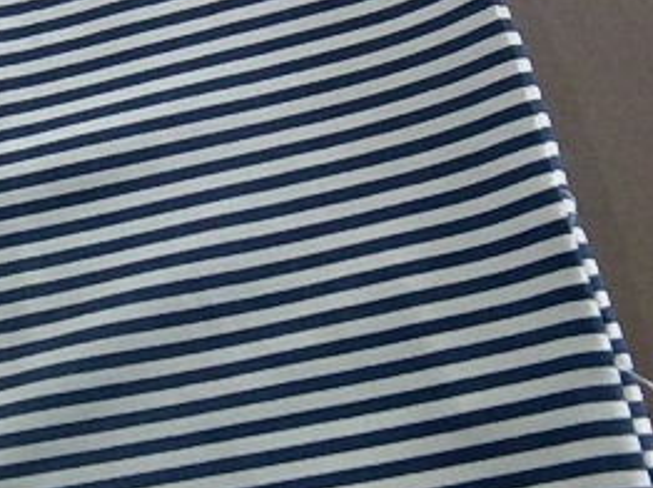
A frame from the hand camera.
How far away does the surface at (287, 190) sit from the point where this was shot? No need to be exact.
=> ~24 cm.
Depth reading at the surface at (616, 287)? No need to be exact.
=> ~23 cm.
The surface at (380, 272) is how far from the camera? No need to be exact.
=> ~24 cm.
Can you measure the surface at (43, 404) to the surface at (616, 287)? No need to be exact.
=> ~12 cm.
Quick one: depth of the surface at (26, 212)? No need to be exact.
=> ~25 cm.
